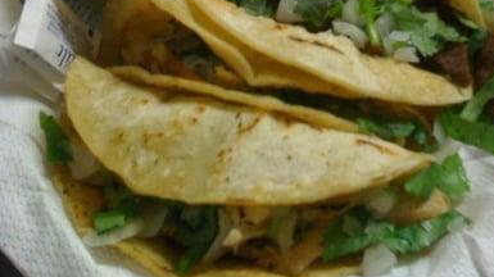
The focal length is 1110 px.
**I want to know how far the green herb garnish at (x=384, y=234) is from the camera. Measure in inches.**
14.5 inches.

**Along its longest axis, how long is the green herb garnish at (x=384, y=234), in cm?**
4.7 centimeters.

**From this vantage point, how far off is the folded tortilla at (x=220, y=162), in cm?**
36.4 centimeters.

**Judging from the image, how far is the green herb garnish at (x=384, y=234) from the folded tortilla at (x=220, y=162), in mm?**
59 millimeters.

